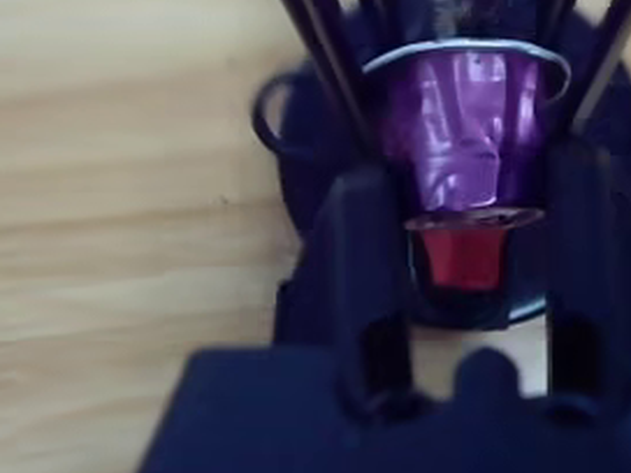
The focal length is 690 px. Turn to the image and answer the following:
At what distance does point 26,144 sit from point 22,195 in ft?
0.051

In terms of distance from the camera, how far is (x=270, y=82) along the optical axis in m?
0.214

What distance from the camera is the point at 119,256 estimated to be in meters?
0.220

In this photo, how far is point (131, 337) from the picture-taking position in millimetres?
216

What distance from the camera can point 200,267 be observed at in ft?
0.705

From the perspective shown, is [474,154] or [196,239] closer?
[474,154]

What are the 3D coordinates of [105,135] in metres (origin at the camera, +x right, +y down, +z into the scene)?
(-0.061, -0.031, 0.226)

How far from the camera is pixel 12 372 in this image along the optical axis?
0.723ft

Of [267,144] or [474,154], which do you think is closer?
[474,154]

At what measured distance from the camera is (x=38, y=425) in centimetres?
21.7

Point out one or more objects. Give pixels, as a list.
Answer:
- red capsule [458, 260]
- purple capsule [462, 128]

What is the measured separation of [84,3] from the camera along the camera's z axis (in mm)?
233

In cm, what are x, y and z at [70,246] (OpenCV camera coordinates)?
(-6.9, 0.2, 22.3)

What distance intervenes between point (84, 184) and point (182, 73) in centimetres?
4.3

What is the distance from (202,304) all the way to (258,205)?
32 millimetres

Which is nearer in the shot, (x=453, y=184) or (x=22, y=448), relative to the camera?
(x=453, y=184)

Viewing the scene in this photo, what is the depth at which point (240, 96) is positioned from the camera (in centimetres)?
22.0
